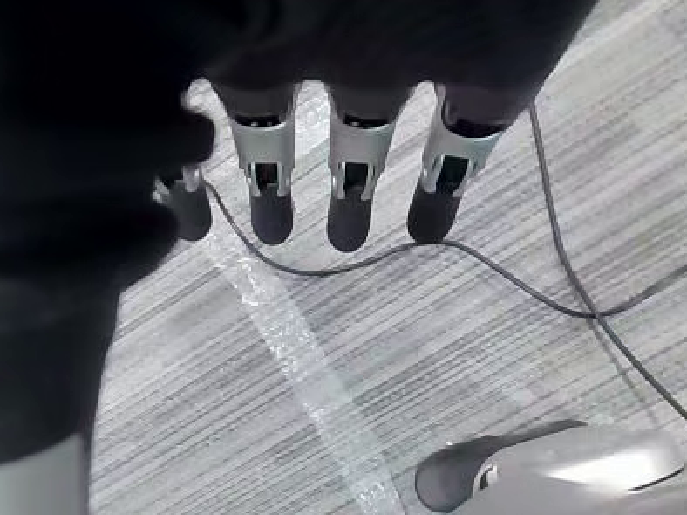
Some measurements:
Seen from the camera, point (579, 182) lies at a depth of 60 cm.
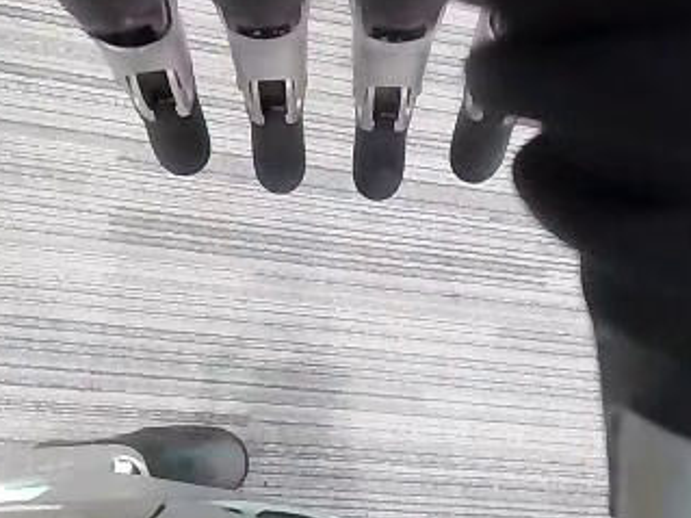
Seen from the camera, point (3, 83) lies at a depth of 60 cm.
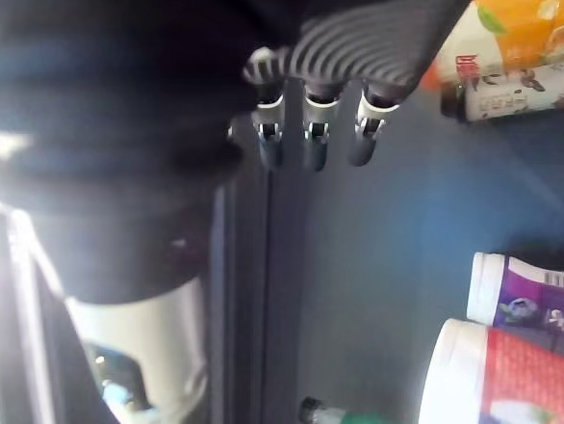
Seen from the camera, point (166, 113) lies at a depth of 5 cm.
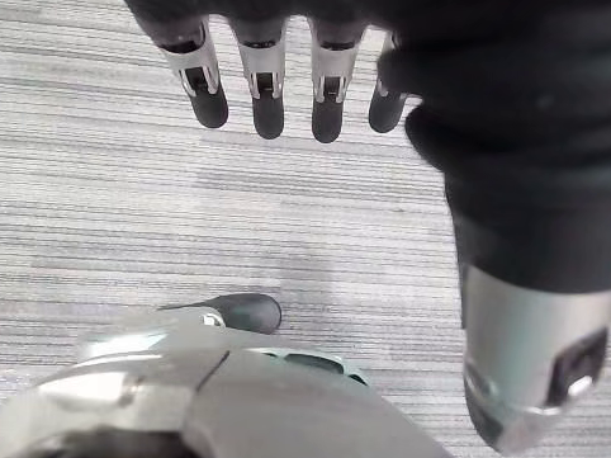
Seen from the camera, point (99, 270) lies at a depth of 56 cm.
